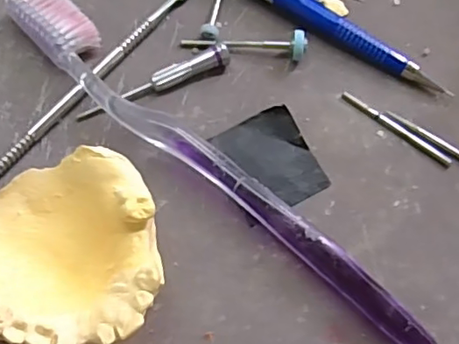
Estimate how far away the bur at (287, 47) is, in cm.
21.3
